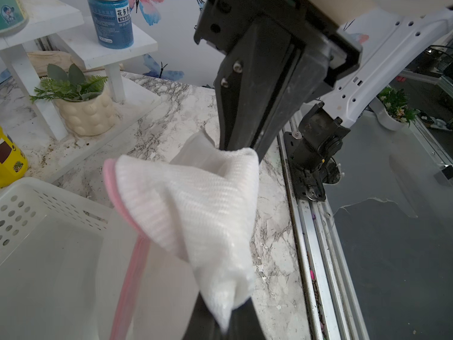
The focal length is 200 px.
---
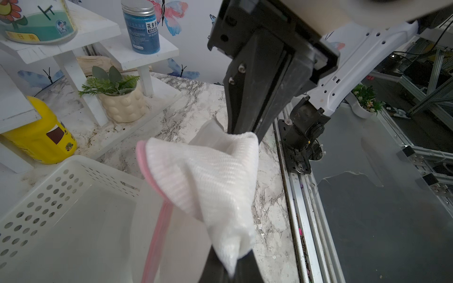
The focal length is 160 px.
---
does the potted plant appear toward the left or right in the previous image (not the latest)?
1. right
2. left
2
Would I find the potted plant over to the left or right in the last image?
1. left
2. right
1
